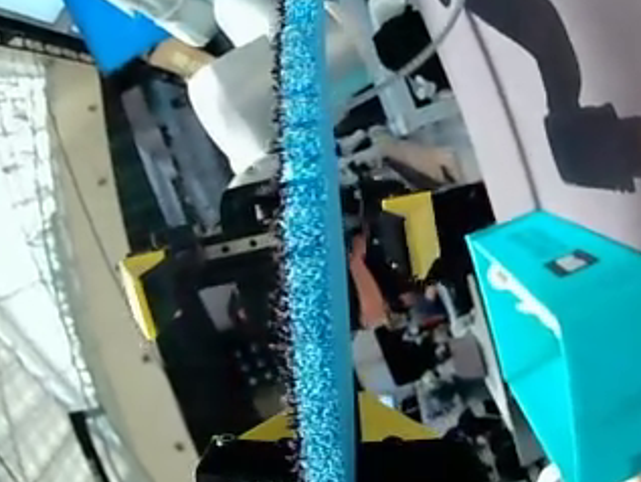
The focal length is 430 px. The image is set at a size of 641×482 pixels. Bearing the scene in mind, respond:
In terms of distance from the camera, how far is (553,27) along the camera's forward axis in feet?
1.250

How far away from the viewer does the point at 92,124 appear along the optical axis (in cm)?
525.9

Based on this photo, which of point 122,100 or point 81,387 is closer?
point 81,387

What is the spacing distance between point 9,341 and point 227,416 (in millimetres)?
3504

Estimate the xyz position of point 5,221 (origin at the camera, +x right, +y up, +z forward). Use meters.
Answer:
(-4.008, 0.212, 4.349)

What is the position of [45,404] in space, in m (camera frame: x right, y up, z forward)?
(-3.597, -2.118, 4.443)

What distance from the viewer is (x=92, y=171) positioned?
5304 mm

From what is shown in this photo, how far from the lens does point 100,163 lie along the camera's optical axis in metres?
5.342

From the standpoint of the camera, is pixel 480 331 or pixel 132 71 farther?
pixel 132 71

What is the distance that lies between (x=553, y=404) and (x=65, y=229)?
6.045 m

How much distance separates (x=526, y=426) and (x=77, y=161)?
232.79 inches

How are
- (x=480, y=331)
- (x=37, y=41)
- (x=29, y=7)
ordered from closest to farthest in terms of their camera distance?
(x=480, y=331) → (x=29, y=7) → (x=37, y=41)

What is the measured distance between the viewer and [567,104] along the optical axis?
1.407ft

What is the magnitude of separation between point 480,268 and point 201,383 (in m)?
6.216

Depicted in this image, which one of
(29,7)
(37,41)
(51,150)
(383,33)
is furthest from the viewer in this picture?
(51,150)

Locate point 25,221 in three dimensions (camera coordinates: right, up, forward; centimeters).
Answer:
(-392.2, 22.6, 469.8)

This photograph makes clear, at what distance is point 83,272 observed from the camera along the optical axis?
530.4cm

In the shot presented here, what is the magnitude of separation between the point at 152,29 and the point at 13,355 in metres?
4.731

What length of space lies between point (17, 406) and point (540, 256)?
558.0 centimetres

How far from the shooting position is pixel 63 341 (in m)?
5.104

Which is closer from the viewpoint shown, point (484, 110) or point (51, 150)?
point (484, 110)

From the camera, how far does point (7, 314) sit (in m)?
4.211

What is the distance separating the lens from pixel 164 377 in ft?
18.683
